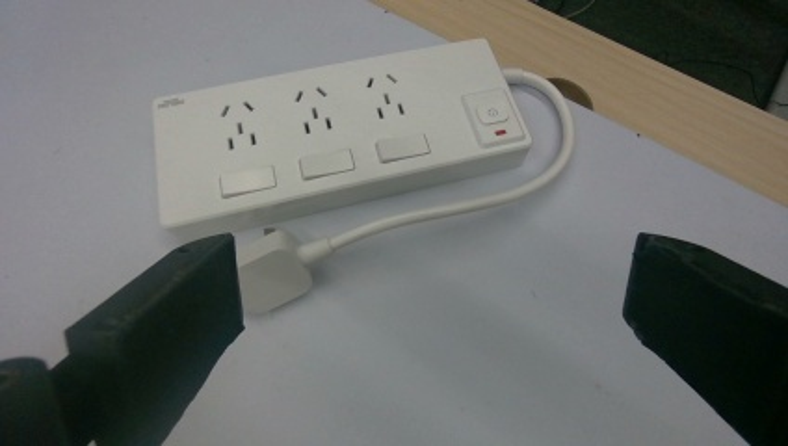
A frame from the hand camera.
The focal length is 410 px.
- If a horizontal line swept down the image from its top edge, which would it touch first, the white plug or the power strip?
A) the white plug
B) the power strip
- B
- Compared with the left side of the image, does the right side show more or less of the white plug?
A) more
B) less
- B
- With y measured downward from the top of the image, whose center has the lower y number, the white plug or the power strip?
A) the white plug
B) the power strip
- B
